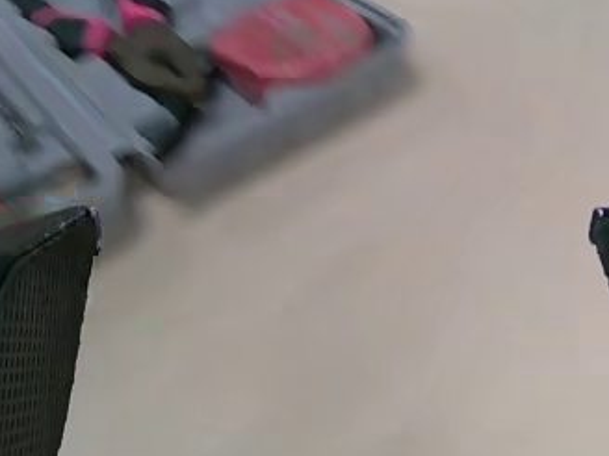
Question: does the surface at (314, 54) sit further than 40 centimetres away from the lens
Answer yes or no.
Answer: No.

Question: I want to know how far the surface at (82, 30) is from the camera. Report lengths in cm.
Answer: Approx. 29.3 centimetres.

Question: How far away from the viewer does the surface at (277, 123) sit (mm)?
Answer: Approx. 248 millimetres.

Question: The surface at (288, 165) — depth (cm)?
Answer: Approx. 24.6 centimetres.

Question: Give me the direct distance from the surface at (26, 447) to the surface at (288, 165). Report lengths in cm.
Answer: Approx. 17.8 centimetres.

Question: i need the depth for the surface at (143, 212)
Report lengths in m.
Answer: Approx. 0.234 metres.

